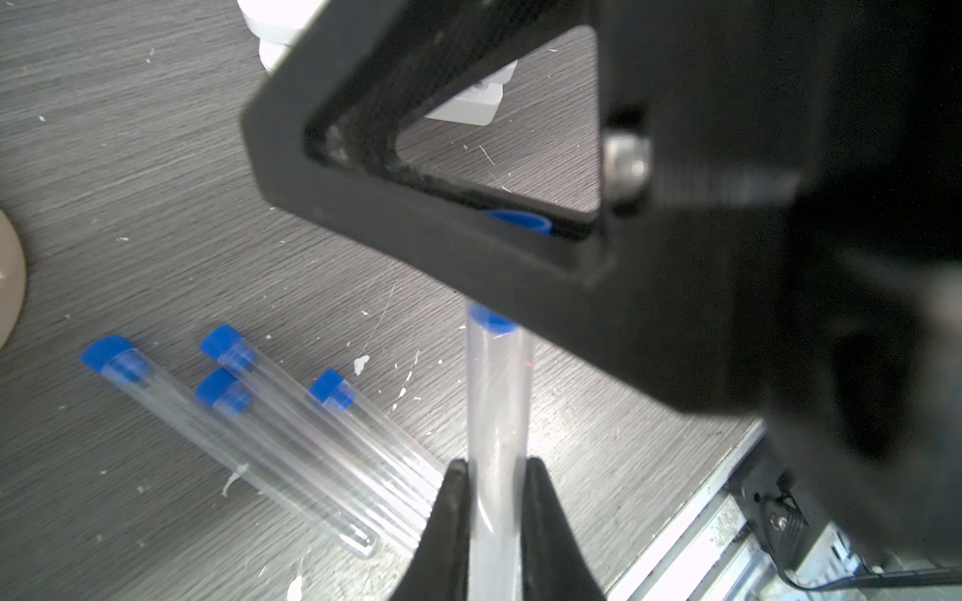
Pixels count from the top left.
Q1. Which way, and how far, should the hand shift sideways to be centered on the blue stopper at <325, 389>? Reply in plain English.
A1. The lateral move that lines the hand up with the blue stopper at <325, 389> is 8.4 centimetres left.

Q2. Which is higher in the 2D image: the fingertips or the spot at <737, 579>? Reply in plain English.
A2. In the 2D image, the fingertips appear higher than the spot at <737, 579>.

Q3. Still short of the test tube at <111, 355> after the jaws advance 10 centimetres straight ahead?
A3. no

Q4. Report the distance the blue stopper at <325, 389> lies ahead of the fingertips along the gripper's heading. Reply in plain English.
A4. The axial distance from the jaws to the blue stopper at <325, 389> is 7.4 centimetres.

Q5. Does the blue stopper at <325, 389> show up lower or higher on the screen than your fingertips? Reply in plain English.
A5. In the frame, the blue stopper at <325, 389> appears higher than the fingertips.

